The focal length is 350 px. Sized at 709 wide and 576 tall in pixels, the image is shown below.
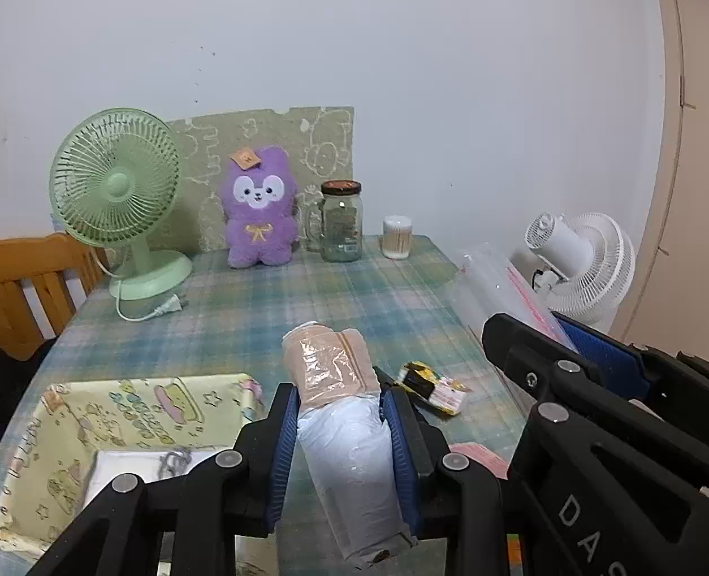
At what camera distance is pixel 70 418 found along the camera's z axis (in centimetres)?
21.8

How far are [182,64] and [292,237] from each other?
1.360 feet

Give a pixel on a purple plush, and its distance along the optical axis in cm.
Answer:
(259,217), 58.7 cm

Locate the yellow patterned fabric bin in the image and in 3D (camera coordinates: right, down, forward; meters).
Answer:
(120, 418), at (-0.200, 0.110, 0.233)

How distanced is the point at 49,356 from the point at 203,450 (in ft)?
1.155

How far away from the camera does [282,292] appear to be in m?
0.545

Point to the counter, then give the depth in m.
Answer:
(267,316), 0.488 m

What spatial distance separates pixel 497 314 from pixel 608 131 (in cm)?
106.4

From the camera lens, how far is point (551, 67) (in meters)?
0.640

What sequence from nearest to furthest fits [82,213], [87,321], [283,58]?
[82,213] < [87,321] < [283,58]

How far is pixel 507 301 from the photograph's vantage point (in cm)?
12.6

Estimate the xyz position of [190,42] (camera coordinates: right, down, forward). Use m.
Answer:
(-0.299, -0.469, 0.480)

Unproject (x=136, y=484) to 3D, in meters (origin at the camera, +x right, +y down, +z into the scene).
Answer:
(-0.050, 0.045, 0.059)

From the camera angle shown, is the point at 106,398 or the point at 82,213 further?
the point at 82,213

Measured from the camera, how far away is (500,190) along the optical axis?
779 mm

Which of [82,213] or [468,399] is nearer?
[468,399]

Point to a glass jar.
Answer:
(341, 223)

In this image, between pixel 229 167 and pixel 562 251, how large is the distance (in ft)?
2.317

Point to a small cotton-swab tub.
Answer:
(397, 237)

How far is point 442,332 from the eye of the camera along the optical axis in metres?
0.463

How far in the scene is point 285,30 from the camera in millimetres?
516

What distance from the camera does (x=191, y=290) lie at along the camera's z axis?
551 millimetres

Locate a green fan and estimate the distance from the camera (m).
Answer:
(120, 203), 0.409 m
